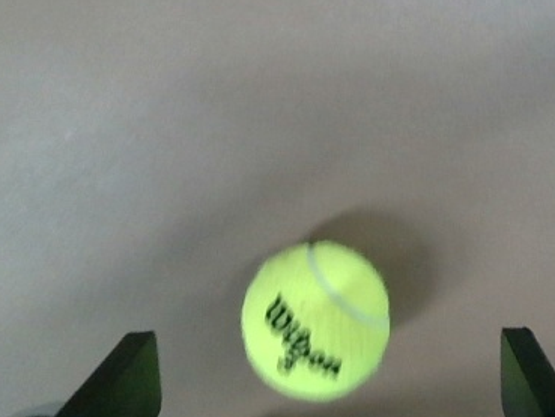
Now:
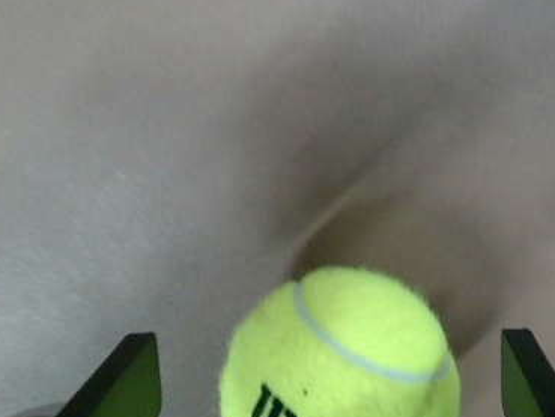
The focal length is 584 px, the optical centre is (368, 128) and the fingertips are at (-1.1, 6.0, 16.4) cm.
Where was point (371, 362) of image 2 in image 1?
[342, 298]
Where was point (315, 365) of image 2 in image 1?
[312, 290]
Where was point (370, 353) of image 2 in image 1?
[342, 293]
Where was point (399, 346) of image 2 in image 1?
[360, 296]
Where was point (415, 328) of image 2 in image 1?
[372, 290]
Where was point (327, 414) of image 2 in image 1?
[311, 317]
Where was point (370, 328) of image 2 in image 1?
[346, 281]
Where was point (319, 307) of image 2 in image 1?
[321, 261]
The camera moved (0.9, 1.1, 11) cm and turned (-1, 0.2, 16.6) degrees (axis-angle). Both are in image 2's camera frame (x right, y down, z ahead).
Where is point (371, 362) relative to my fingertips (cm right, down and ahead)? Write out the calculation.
Same point in image 1: (342, 298)
Lens distortion: small
Without the rotation = (342, 298) rotated by (1, -0.2, -16.6) degrees = (388, 288)
Disparity in y = 288 - 362 = -74 px
Pixels from centre = 288 - 128 = 160 px
Depth = (focal length * move down - pixels from centre * move ahead) / disparity = (584 * 1.1 - 160 * 11) / (-74) = (642.4 - 1760) / (-74) = -1117.6 / (-74) = 15.1 cm
Right of the camera = (x - centre x) * depth / focal length = (371 - 368) * 15.1 / 584 = 0.1 cm
Down from the camera = (y - centre y) * depth / focal length = (362 - 128) * 15.1 / 584 = 6.1 cm
Offset = (right, down, depth) - fingertips = (0.1, 6.1, 15.1) - (-1.1, 6.0, 16.4) = (1.2, 0.1, -1.3) cm
Would the fingertips close on that exact spot? yes
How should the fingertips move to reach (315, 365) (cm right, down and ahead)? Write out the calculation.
Same point in image 1: (312, 290)
Lens distortion: small
Without the rotation = (312, 290) rotated by (1, -0.2, -16.6) degrees = (357, 289)
Disparity in y = 289 - 365 = -76 px
Pixels from centre = 289 - 128 = 161 px
Depth = (focal length * move down - pixels from centre * move ahead) / disparity = (584 * 1.1 - 161 * 11) / (-76) = (642.4 - 1771) / (-76) = -1128.6 / (-76) = 14.8 cm
Right of the camera = (x - centre x) * depth / focal length = (315 - 368) * 14.8 / 584 = -1.3 cm
Down from the camera = (y - centre y) * depth / focal length = (365 - 128) * 14.8 / 584 = 6.0 cm
Offset = (right, down, depth) - fingertips = (-1.3, 6.0, 14.8) - (-1.1, 6.0, 16.4) = (-0.2, 0.0, -1.6) cm
Would the fingertips close on that exact spot? yes
